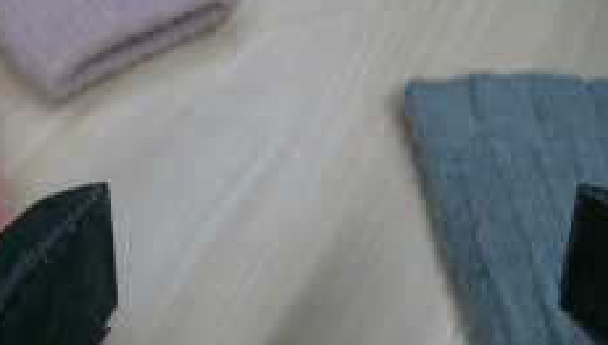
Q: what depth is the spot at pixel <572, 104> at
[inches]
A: 7.9 in
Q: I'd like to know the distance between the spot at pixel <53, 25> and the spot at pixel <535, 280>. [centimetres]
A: 16.9 cm
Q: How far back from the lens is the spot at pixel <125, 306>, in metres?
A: 0.162 m
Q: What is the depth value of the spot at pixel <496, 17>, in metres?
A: 0.229 m
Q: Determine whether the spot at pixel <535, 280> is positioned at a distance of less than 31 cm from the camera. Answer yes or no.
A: yes
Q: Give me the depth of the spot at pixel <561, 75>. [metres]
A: 0.210 m
